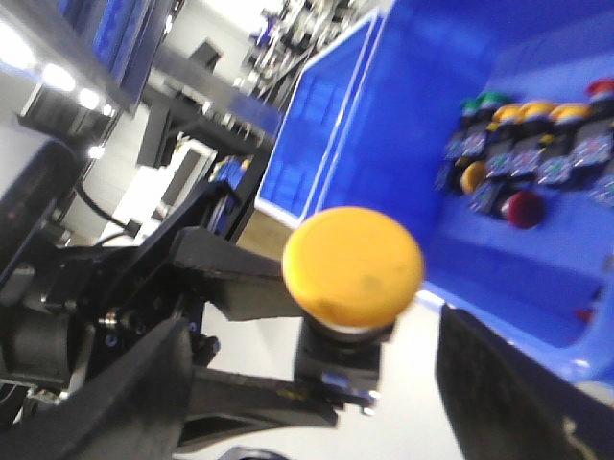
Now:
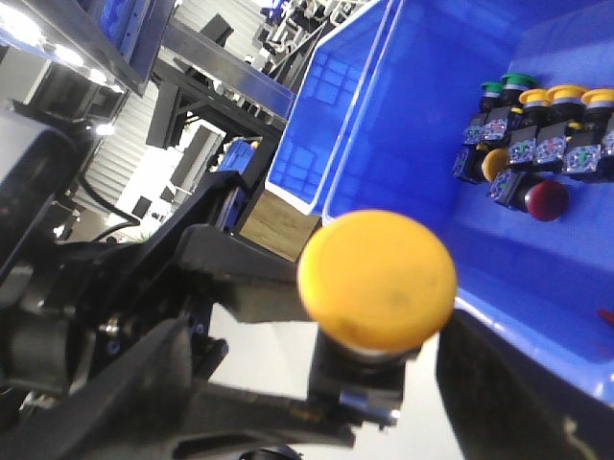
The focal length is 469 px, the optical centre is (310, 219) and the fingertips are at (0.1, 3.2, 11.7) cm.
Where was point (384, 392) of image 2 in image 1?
[362, 372]
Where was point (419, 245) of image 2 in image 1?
[391, 237]
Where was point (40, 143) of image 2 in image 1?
[44, 152]
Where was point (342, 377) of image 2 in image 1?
[324, 358]
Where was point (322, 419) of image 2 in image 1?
[307, 398]
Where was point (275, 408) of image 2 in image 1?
[264, 389]
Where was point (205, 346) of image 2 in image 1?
[198, 343]
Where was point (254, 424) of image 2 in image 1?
[245, 404]
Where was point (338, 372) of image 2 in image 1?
[320, 354]
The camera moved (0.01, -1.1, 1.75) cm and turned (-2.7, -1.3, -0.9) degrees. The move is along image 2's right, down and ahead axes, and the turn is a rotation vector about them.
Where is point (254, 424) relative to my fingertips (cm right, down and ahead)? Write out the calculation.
Same point in image 1: (245, 404)
Lens distortion: small
Without the rotation = (245, 404) rotated by (2.7, 1.3, 0.9) degrees = (254, 377)
Parallax in y = 377 - 424 = -47 px
Pixels from centre = 377 - 219 = 158 px
Depth = (focal length · move down - pixels from centre · move ahead) / parallax = (469 · (-1.1) - 158 · 1.75) / (-47) = (-515.9 - 276.5) / (-47) = -792.4 / (-47) = 16.9 cm
Right of the camera = (x - centre x) · depth / focal length = (254 - 310) · 16.9 / 469 = -2.0 cm
Down from the camera = (y - centre y) · depth / focal length = (424 - 219) · 16.9 / 469 = 7.4 cm
From the fingertips = (right, down, depth) - fingertips = (-2.0, 7.4, 16.9) - (0.1, 3.2, 11.7) = (-2.1, 4.2, 5.2) cm
Would closing now pinch that exact spot? no
